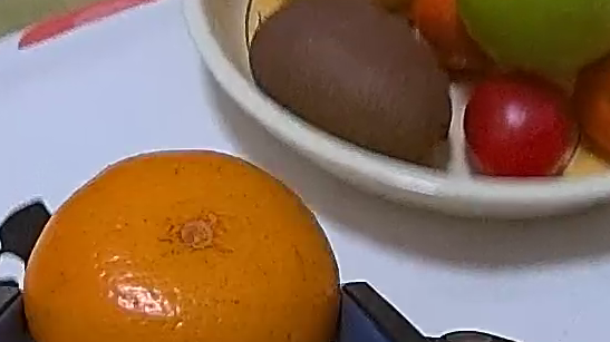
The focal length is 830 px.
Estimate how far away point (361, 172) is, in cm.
20.9
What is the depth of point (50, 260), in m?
0.14
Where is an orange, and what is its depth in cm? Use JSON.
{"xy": [180, 294], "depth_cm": 12.9}
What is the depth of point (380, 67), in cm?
22.7
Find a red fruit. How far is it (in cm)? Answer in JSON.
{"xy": [520, 128], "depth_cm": 21.8}
